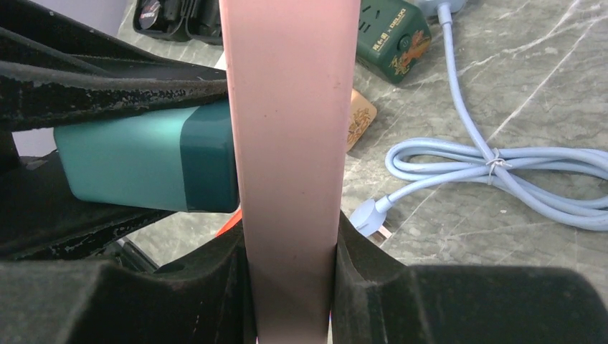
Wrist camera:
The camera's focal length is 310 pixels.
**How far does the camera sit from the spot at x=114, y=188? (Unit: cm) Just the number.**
8.1

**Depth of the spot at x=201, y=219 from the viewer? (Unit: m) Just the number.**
0.429

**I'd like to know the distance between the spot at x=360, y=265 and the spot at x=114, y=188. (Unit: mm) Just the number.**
66

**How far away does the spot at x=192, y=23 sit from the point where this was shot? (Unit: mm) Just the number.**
452

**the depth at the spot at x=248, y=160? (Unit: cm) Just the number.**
7.3

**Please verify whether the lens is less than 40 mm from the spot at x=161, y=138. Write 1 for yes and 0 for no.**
0

